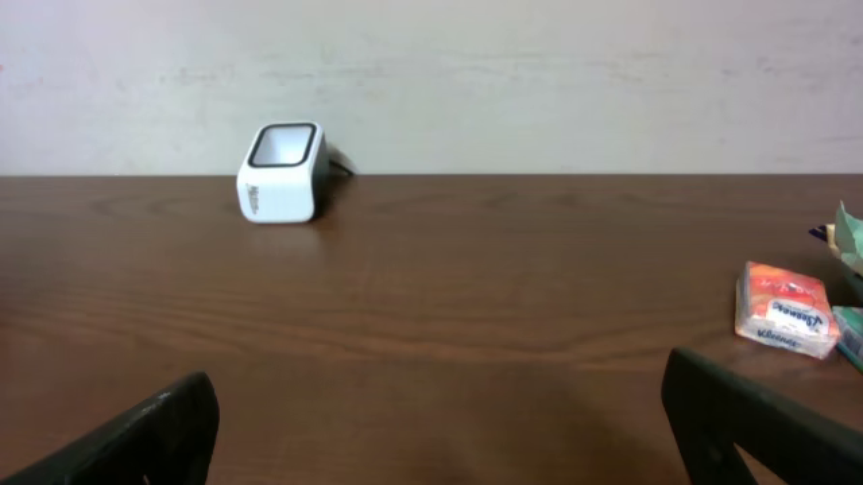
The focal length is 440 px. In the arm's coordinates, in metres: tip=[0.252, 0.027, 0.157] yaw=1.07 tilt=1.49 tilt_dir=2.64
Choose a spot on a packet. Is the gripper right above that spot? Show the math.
Packet: pixel (784, 318)
Where the gripper would land: below the picture
Error right in the picture ≈ 0.246 m
Error up in the picture ≈ 0.178 m
Picture right, in the arm's axes = (cos(yaw), sin(yaw)) = (cos(1.07), sin(1.07)) = (0.480, 0.877)
Picture up, in the arm's axes = (-sin(yaw), cos(yaw)) = (-0.877, 0.480)
Move = error right * picture right + error up * picture up = 0.246 * (0.480, 0.877) + 0.178 * (-0.877, 0.480) = (-0.038, 0.301) m
Target = tip + move = (0.252, 0.027) + (-0.038, 0.301) = (0.214, 0.328) m
Distance to move = sqrt((-0.038)^2 + 0.301^2) = 0.303 m
Lined up (within 0.02 m)? 0.303 >= 0.02, so no
